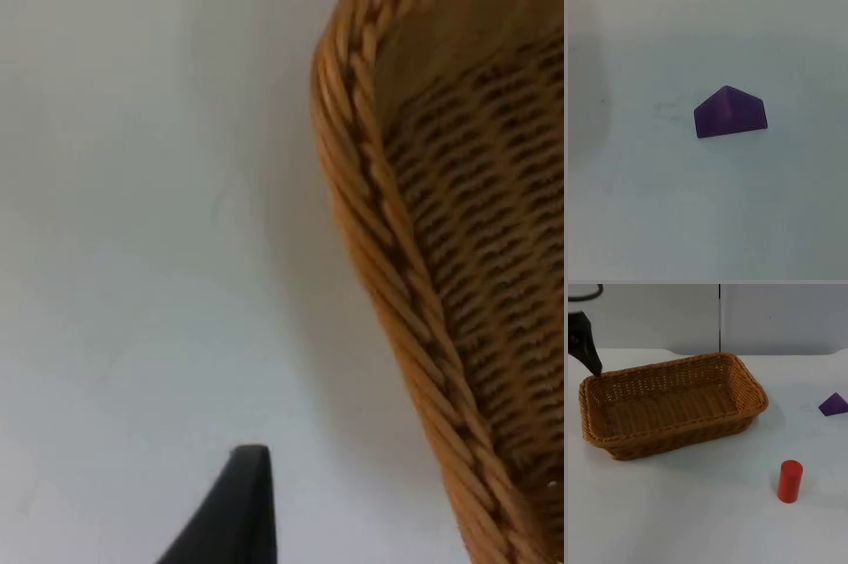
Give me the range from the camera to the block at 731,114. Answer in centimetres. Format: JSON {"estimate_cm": 46.4}
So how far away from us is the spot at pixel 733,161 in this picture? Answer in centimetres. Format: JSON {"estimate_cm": 47.3}
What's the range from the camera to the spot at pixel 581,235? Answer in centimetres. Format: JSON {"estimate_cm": 45.3}
